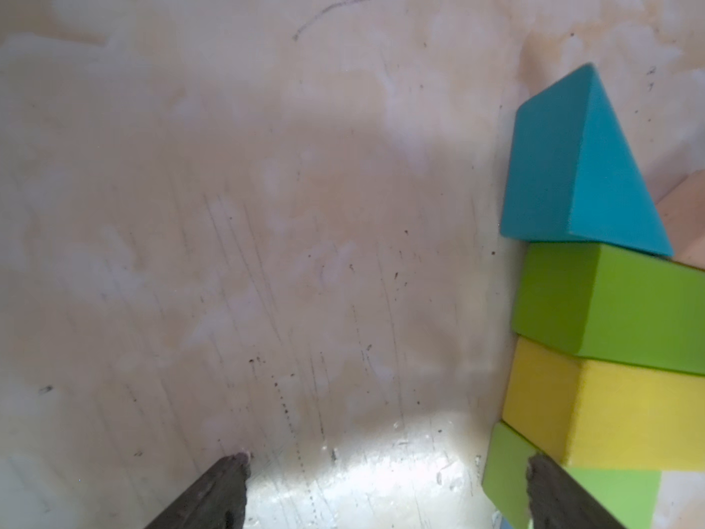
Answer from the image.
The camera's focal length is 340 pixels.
What is the separation between the fingertips and the green brick at pixel x=624, y=493 (cm)? A rough figure will do.
around 8 cm

